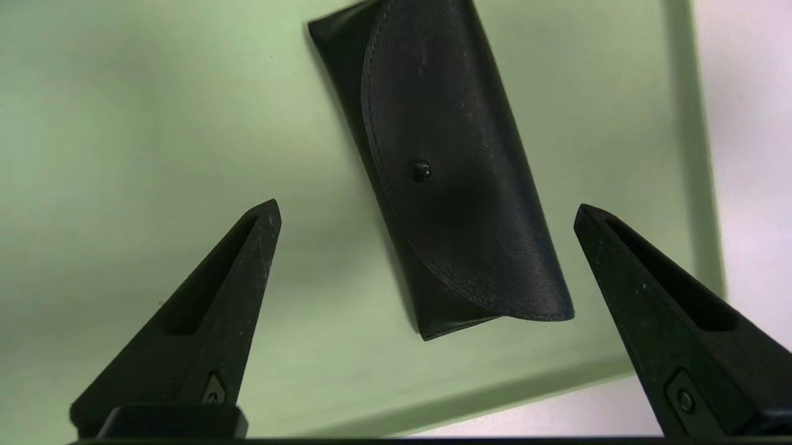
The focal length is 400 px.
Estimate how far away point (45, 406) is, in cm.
18.3
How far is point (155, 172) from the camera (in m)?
0.185
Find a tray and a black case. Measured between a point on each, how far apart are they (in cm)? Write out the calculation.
Tray: pixel (171, 119), depth ≈ 18.5 cm
Black case: pixel (405, 53), depth ≈ 16.7 cm
Offset in the image plane ≈ 11.1 cm
Depth offset = 18.5 - 16.7 = 1.8 cm
Total distance = √(offset in the image plane² + depth offset²) = √(11.1² + 1.8²) = 11.2 cm
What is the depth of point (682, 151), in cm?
22.6
